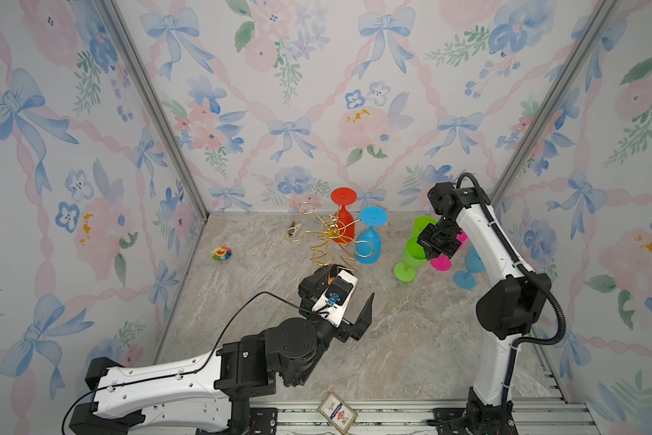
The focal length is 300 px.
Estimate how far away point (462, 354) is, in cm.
87.4
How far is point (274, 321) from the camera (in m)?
0.940
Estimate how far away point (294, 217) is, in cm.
122.3
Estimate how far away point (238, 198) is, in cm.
121.5
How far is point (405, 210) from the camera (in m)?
1.259
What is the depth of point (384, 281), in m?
1.031
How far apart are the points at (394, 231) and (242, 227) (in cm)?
61.0
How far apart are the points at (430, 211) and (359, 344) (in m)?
0.682
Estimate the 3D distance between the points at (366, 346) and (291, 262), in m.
0.397
